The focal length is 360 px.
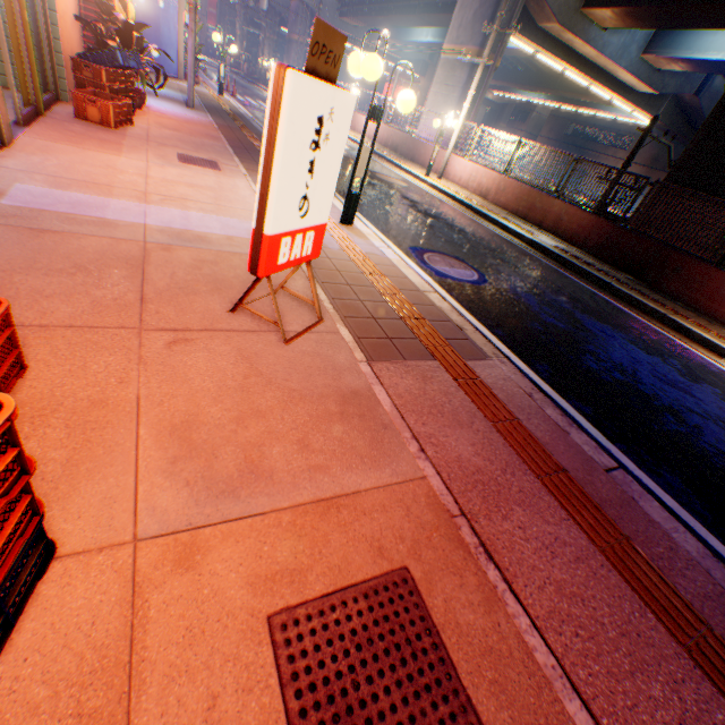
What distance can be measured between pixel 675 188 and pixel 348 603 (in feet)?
39.7

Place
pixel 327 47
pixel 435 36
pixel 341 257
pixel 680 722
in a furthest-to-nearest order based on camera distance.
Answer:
pixel 435 36 > pixel 341 257 > pixel 327 47 > pixel 680 722

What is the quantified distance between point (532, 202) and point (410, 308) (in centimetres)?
1112

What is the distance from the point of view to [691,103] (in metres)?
23.2

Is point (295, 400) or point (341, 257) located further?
point (341, 257)

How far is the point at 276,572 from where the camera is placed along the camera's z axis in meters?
1.53

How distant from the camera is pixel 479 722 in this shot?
4.36 ft

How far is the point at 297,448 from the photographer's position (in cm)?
207

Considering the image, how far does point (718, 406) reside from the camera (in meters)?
5.04

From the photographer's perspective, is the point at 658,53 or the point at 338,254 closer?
the point at 338,254

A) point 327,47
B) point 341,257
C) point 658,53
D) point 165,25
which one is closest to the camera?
point 327,47

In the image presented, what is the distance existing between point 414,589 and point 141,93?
1159 cm

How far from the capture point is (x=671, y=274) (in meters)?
9.16

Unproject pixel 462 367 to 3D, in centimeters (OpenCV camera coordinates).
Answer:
(92, 5, 334)

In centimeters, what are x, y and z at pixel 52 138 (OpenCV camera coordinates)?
(-436, -315, 510)

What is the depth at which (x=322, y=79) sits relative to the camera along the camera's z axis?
216 centimetres

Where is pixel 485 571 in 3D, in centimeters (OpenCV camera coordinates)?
(61, 104, 181)

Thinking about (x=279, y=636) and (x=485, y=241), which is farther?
(x=485, y=241)

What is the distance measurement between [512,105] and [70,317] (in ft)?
217

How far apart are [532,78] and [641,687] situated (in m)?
49.3

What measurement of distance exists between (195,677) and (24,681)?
48 cm

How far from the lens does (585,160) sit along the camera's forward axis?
1093 cm

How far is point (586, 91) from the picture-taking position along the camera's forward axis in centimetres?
3241
